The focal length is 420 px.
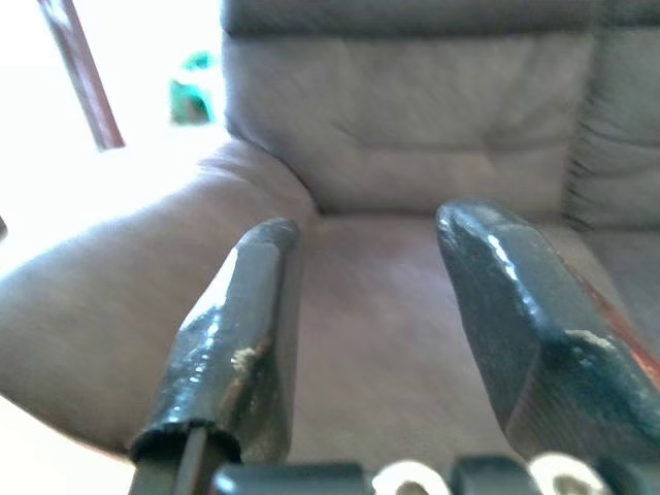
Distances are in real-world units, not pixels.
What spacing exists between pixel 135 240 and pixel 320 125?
410 mm

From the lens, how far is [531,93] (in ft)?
2.289

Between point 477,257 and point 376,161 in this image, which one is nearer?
point 477,257

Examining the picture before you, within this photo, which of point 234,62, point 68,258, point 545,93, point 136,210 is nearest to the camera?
point 68,258

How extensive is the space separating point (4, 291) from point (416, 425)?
431 mm

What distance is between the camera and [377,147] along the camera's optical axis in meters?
0.757

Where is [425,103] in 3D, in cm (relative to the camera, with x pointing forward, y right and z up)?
(72.1, 16.9, 23.9)

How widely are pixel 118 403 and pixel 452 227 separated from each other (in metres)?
0.392

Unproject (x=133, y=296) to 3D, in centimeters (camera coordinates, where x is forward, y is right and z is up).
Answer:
(43.0, -20.3, -5.8)

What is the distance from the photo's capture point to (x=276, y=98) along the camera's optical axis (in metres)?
0.774

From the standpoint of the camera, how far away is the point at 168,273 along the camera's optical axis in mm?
471

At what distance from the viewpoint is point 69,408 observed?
1.217ft

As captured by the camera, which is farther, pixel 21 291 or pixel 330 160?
pixel 330 160

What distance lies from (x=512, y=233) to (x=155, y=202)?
56.5 cm

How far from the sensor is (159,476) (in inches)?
2.13

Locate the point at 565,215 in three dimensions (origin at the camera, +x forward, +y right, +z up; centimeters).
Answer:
(76.7, 44.2, 4.8)

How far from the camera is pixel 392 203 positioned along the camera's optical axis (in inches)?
30.44

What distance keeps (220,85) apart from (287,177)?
0.799ft

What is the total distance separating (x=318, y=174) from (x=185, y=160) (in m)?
0.241

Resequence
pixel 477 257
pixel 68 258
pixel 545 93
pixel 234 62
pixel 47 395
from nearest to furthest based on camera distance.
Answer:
1. pixel 477 257
2. pixel 47 395
3. pixel 68 258
4. pixel 545 93
5. pixel 234 62

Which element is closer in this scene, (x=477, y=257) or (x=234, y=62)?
(x=477, y=257)

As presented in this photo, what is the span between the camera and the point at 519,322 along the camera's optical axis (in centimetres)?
6.2

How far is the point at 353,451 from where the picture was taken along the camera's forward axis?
16.22 inches
